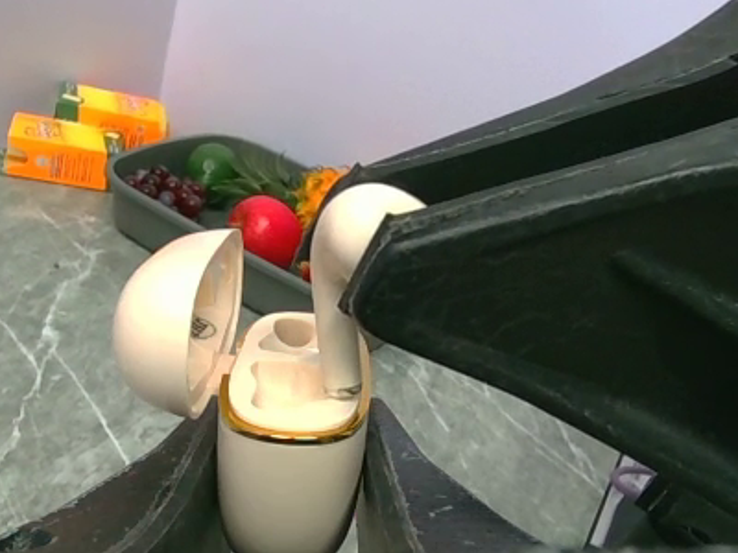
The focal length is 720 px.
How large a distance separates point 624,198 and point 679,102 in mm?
34

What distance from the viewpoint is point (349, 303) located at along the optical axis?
92 mm

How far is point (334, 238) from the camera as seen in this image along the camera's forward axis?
0.317ft

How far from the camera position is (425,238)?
8.9 cm

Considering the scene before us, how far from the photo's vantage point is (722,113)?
119 millimetres

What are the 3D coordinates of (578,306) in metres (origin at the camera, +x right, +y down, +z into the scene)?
(0.028, 0.004, 0.097)

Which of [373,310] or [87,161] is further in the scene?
[87,161]

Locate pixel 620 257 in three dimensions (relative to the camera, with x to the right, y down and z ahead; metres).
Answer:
(0.032, -0.002, 0.094)

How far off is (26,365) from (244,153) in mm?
435

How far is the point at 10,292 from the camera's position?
59.1 centimetres

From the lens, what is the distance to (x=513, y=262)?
9.2 centimetres

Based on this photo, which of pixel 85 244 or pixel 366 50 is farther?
pixel 366 50

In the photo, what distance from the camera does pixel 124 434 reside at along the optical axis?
0.497 meters

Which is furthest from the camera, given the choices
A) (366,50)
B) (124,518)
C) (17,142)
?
(366,50)

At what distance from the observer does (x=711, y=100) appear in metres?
0.117

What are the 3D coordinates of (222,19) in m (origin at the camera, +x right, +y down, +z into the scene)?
(-0.182, -0.317, 0.903)

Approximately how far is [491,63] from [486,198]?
2.358 ft

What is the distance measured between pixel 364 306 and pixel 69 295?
1.913ft

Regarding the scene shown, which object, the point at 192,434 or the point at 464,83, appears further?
the point at 464,83

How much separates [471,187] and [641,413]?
42 millimetres

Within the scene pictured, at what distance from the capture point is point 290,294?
0.648 metres

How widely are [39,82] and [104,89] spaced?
94mm

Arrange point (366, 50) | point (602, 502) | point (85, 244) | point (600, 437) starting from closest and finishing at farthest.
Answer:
point (600, 437)
point (602, 502)
point (85, 244)
point (366, 50)
